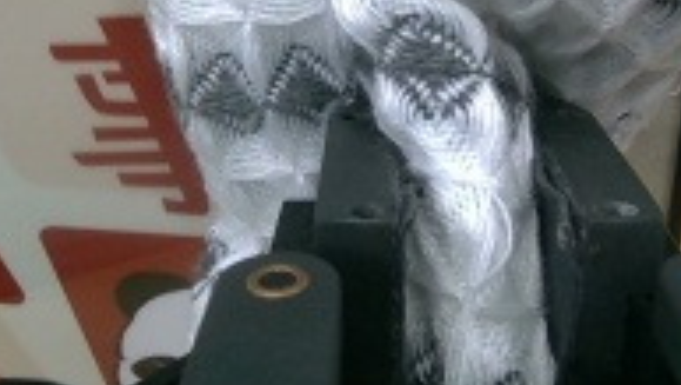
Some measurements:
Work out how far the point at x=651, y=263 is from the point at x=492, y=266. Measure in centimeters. 1.5
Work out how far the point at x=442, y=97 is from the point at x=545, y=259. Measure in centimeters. 2.0
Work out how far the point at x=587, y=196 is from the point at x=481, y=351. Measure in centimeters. 1.8
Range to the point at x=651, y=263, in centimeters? 7.2
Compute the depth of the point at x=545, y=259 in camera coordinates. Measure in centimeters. 7.9
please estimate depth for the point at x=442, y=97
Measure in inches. 3.0
